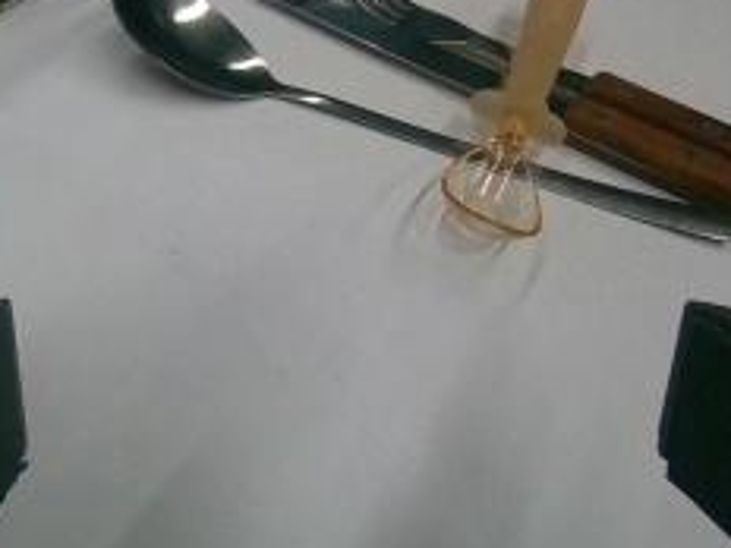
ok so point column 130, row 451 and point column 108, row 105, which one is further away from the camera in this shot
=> point column 108, row 105
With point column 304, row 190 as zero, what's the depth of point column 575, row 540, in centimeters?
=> -4.3 cm
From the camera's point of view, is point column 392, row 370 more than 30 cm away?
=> no
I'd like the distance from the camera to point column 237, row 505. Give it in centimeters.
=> 12.6 cm
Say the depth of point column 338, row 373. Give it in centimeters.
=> 14.8 cm
